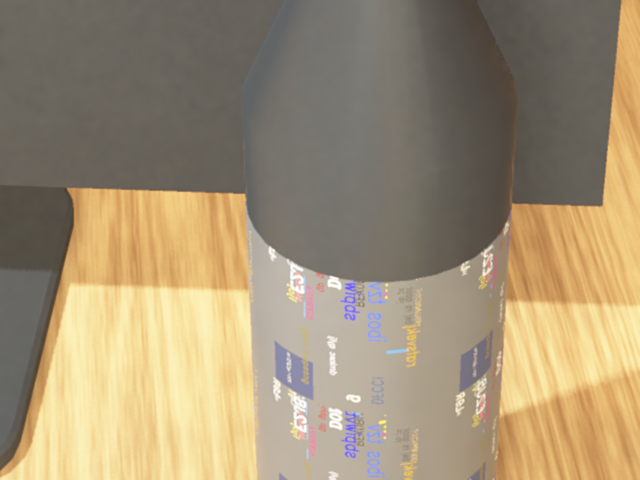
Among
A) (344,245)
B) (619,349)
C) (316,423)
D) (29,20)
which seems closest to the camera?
(344,245)

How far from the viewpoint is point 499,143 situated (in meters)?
0.590

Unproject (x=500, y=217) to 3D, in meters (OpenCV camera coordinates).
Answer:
(0.050, -0.006, 0.609)

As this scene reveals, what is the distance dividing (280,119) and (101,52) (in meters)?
0.154

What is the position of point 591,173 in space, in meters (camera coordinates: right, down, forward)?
(0.091, -0.022, 0.739)

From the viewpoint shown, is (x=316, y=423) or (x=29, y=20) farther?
(x=29, y=20)

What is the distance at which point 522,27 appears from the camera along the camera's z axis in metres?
0.703

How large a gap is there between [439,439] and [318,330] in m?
0.056

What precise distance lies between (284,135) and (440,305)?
68mm

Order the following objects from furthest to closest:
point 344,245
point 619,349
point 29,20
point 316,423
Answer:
point 619,349 → point 29,20 → point 316,423 → point 344,245

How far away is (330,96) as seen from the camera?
0.572 m

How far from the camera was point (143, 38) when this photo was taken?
71.6 cm

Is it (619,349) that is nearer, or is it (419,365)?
(419,365)

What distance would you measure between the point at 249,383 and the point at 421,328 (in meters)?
0.184

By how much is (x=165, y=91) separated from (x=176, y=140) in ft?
0.067

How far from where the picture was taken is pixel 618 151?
2.911 feet

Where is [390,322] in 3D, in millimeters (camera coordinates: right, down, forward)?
(19, 23, 607)

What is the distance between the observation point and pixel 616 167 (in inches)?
34.62

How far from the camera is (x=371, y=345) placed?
0.613 m

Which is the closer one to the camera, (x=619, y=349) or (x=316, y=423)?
(x=316, y=423)

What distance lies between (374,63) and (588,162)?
0.612ft

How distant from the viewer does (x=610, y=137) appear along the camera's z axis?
35.22 inches

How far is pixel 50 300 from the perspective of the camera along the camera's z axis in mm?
809
